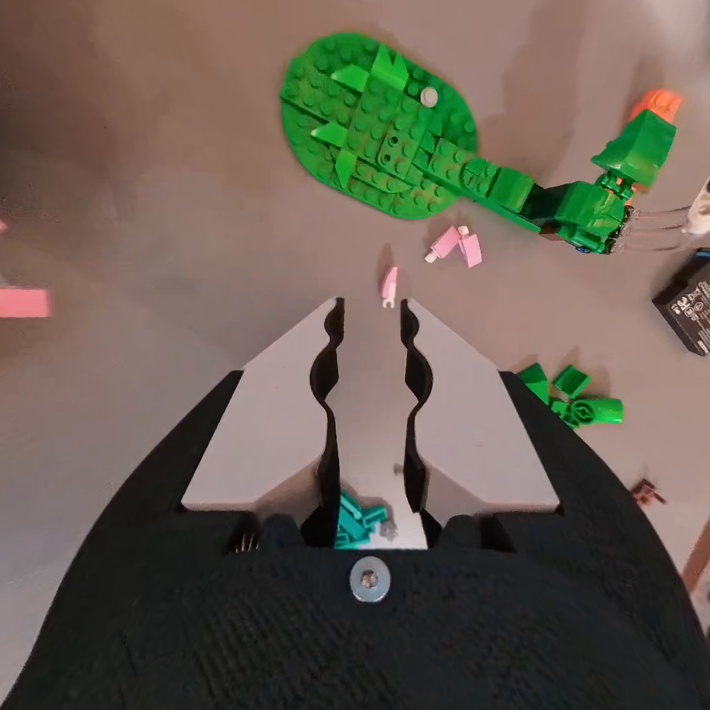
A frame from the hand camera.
What depth does the camera see the spot at pixel (173, 469) at? Answer: 74 mm
Looking at this photo, would you say the spot at pixel (0, 213) is nearer to the camera than the spot at pixel (688, 241)? Write 1 for yes and 0 for no. Answer: 1
How far is the spot at pixel (359, 140) from me, looking through this camera? Answer: 153 mm
Ranking the spot at pixel (183, 320) and the spot at pixel (499, 535) by distance from the camera, which comes out farther? Answer: the spot at pixel (183, 320)
Checking: how far is the spot at pixel (355, 71) from my camera right now? Answer: 144 mm
dist the spot at pixel (0, 213) to the spot at pixel (173, 469)? Answer: 173 mm
